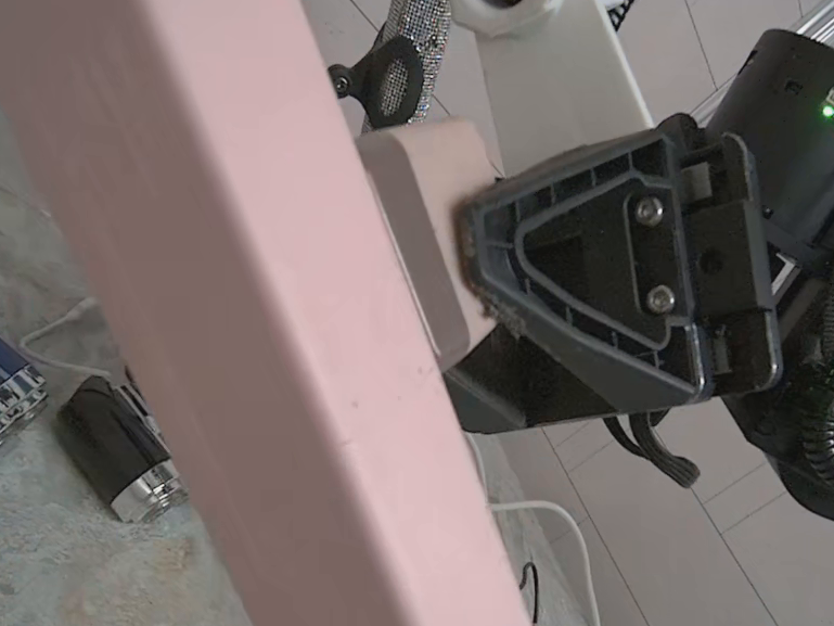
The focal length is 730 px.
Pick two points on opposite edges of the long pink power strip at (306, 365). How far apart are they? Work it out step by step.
Physical span ≈ 4.6 cm
Edges: (161, 424), (419, 320)
Span in pixels = √((419 − 161)² + (424 − 320)²) = 278 px
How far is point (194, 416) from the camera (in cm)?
11.8
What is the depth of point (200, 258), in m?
0.101
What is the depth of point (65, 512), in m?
0.319
